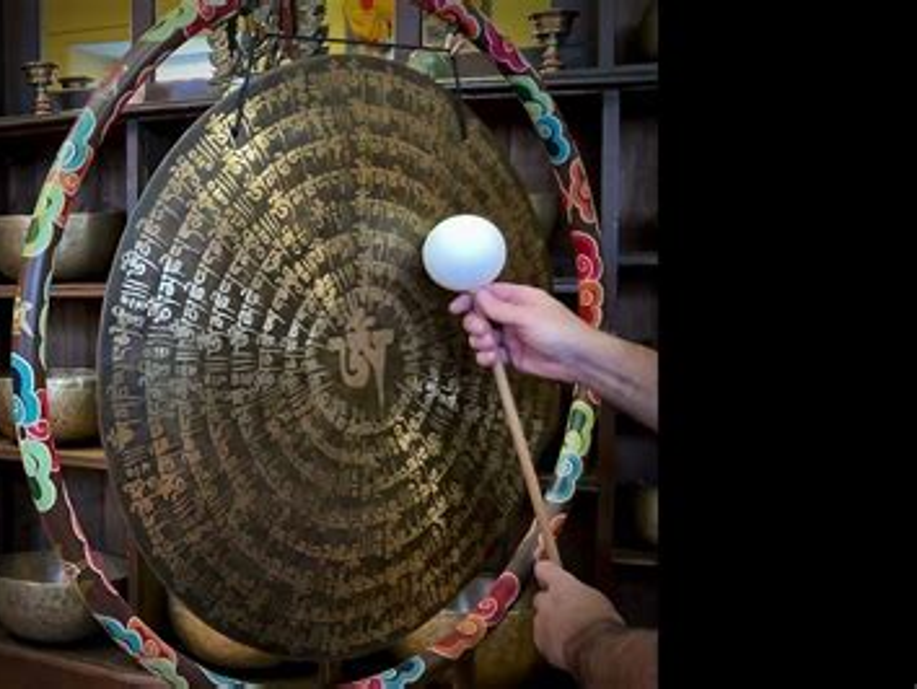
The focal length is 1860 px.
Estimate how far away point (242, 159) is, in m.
1.692
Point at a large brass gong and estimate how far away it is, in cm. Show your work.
Pixel: (317, 363)
Edge pixels: (301, 654), (327, 58)
Apparent size = sqrt((327 - 301)^2 + (654 - 58)^2) = 597 px
Real size: about 56.0 cm
Depth = focal length * real size / apparent size = 1860 * 56.0 / 597 = 174.5 cm
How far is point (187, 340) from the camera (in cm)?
166.6
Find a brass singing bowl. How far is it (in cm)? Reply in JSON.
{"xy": [42, 597], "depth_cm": 285.8}
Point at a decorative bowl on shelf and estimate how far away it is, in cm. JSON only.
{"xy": [71, 249], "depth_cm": 283.4}
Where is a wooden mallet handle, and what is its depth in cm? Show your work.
Pixel: (527, 464)
Edge pixels: (496, 361), (555, 563)
Apparent size = sqrt((555 - 496)^2 + (563 - 361)^2) = 210 px
Real size: about 21.1 cm
Depth = focal length * real size / apparent size = 1860 * 21.1 / 210 = 186.9 cm
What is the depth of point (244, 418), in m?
1.704
